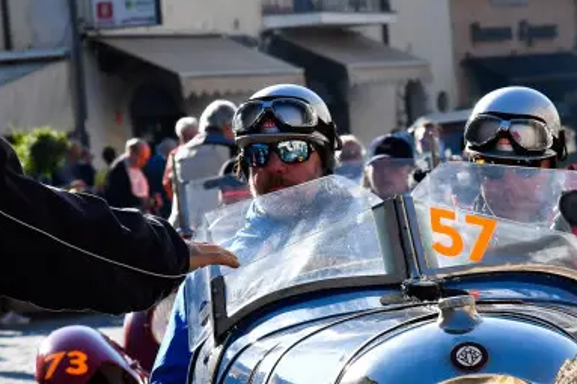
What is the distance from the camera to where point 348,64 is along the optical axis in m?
36.4

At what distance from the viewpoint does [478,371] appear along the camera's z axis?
4.47 meters

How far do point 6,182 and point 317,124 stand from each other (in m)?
3.29

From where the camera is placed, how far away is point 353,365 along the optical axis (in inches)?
184

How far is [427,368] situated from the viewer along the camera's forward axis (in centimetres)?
450

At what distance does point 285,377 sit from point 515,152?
238 centimetres

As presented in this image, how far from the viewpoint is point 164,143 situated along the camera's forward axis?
73.3ft

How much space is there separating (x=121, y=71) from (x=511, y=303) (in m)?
27.5

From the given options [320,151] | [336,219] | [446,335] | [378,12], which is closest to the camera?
[446,335]

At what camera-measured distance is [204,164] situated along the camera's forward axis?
1387 cm

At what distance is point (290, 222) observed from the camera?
5.54 metres

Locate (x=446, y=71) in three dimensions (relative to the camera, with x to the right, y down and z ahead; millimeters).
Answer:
(2714, -2068, 41120)

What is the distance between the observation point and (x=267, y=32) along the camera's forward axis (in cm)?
3618

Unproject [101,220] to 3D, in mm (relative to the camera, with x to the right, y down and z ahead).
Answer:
(-290, 45, 3730)

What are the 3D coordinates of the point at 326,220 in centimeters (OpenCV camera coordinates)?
(9, 7, 547)

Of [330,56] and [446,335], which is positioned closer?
[446,335]

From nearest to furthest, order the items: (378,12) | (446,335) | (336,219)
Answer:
(446,335) < (336,219) < (378,12)

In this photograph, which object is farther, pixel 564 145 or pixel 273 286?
pixel 564 145

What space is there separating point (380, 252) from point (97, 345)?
2.40m

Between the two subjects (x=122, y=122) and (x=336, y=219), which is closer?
(x=336, y=219)

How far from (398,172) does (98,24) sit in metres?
24.7

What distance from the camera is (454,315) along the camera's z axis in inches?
184

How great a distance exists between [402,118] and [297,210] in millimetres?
33435
